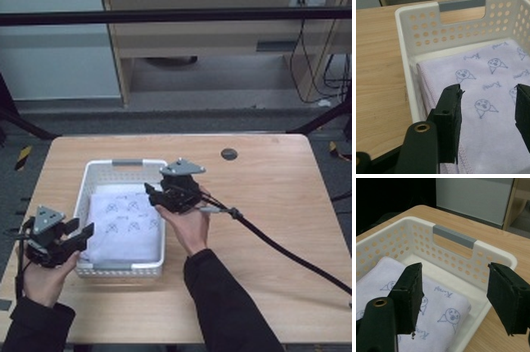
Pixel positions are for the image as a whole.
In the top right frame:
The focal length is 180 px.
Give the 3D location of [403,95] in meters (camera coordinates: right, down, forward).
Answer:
(-0.057, 0.013, 0.277)

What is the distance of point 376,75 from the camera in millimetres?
308

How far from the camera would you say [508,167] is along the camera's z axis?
0.17 metres

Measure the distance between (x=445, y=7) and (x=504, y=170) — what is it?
243 mm

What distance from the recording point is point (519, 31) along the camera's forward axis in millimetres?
305

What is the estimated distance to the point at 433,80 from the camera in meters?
0.24

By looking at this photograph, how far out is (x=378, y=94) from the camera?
11.09 inches

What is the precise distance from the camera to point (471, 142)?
189mm

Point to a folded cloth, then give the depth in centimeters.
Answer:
(493, 92), 22.9 centimeters

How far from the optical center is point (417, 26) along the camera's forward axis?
0.29m

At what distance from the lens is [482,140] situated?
19.0 centimetres

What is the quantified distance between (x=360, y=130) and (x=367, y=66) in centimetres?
12.0

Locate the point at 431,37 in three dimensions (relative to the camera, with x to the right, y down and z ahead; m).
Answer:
(-0.019, -0.085, 0.311)

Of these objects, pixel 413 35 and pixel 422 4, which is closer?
pixel 422 4

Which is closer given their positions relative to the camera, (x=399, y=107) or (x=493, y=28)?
(x=399, y=107)

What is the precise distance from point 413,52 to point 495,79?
155 mm

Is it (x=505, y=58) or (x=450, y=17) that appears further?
(x=450, y=17)

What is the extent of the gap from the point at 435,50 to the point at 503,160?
22.3cm
